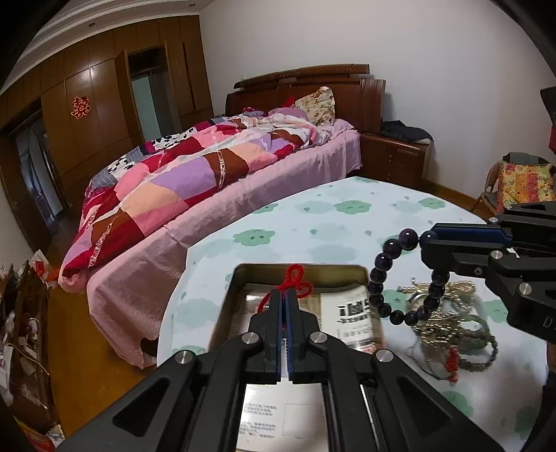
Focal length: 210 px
Query: Compute the norm of the vector from the spot at pixel (446,219) to the worktop at (348,223). Give it in m.
Result: Somewhere around 0.205 m.
Query: Give me the range from the camera to the spot at pixel (284,382). Give it in m.
Result: Depth: 0.168 m.
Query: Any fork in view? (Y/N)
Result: N
